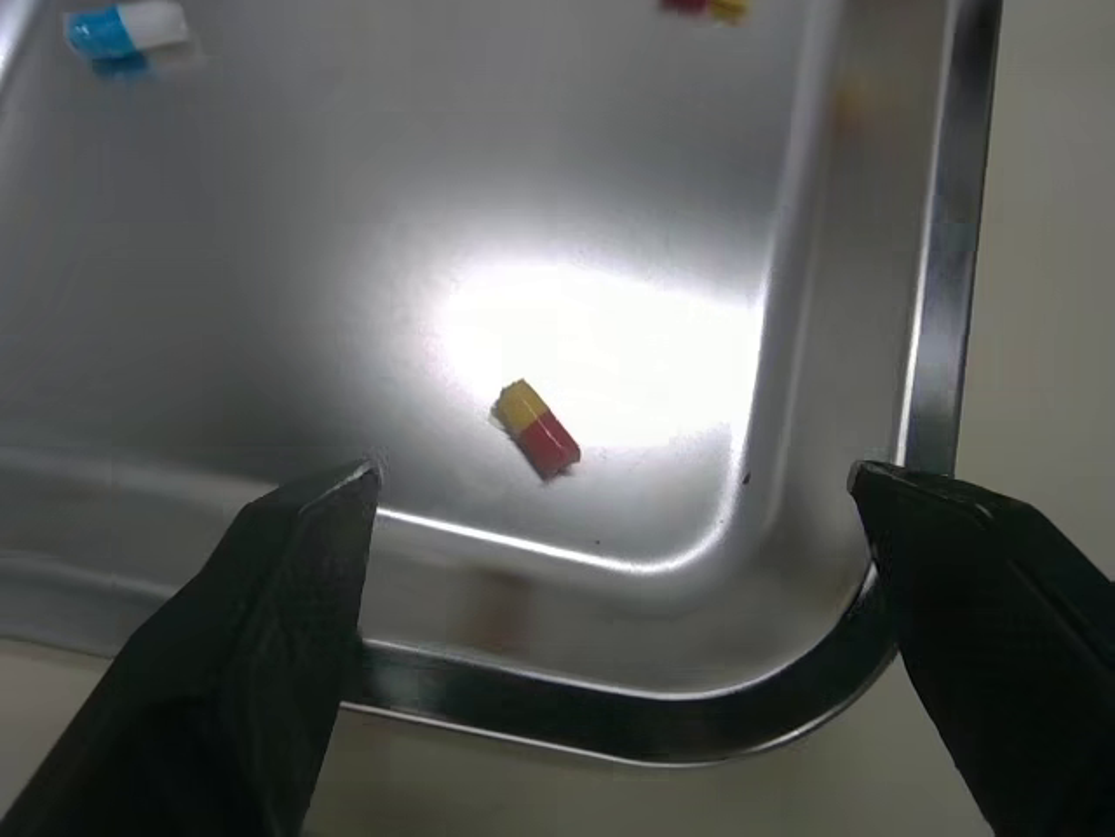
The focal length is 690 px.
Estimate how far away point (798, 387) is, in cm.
13.1
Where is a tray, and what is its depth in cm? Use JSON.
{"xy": [934, 316], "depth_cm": 11.5}
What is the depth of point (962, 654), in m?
0.075
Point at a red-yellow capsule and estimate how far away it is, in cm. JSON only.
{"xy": [539, 429], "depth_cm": 12.5}
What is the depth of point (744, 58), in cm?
15.0
